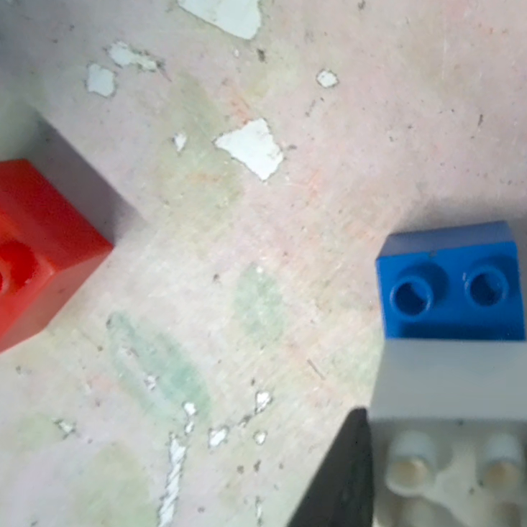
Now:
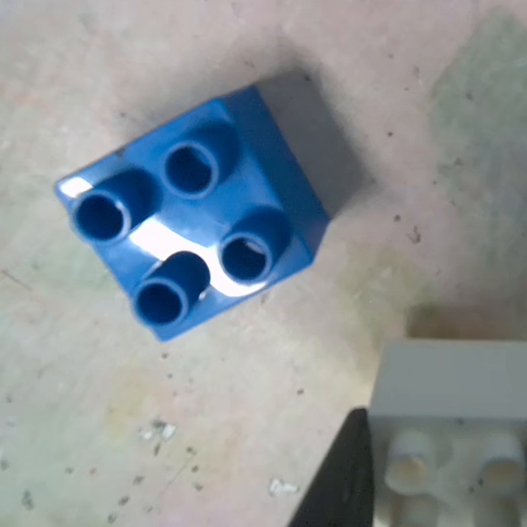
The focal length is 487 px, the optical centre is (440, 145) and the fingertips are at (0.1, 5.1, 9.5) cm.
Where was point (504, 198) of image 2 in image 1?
out of view
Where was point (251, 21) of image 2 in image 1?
out of view
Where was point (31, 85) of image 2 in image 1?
[370, 226]
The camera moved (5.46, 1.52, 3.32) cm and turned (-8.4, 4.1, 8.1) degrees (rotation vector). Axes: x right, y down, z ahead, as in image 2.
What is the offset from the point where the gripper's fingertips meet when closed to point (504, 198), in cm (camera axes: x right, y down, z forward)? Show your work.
In image 1: out of view, so can't triangulate
Depth by eye ≈ 10.9 cm
Right of the camera = (x - centre x) × depth / focal length = (504 - 440) × 10.9 / 487 = 1.4 cm
Down from the camera = (y - centre y) × depth / focal length = (198 - 145) × 10.9 / 487 = 1.2 cm
From the fingertips = (right, down, depth) - fingertips = (1.4, 1.2, 10.9) - (0.1, 5.1, 9.5) = (1.3, -3.9, 1.4) cm
Between the fingers? no
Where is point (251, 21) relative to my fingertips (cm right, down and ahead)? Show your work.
In image 1: out of view, so can't triangulate
Depth by eye ≈ 9.7 cm
Right of the camera ≈ -3.8 cm
Down from the camera ≈ -2.3 cm
From the fingertips = (right, down, depth) - fingertips = (-3.8, -2.3, 9.7) - (0.1, 5.1, 9.5) = (-3.9, -7.4, 0.2) cm
Between the fingers? no
